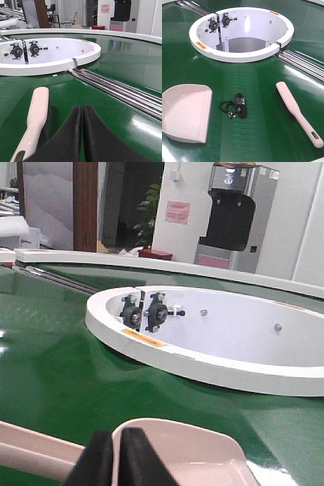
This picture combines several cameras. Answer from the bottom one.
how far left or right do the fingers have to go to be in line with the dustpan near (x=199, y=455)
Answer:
right 0.087 m
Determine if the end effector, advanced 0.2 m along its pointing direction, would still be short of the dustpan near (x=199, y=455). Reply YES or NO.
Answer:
YES
